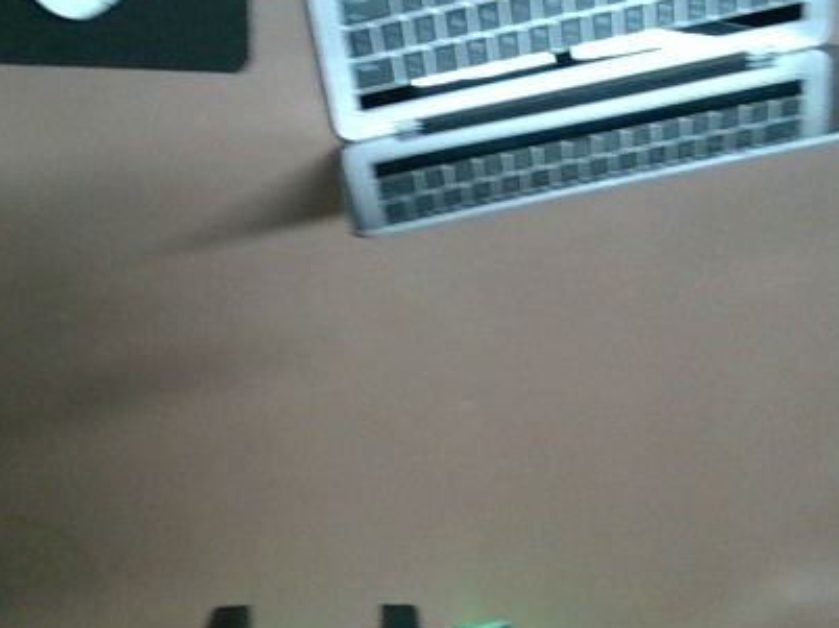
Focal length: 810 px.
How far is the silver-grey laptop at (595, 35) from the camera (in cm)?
48.7
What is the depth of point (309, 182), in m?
0.504
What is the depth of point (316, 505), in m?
0.604
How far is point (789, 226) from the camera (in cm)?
53.7
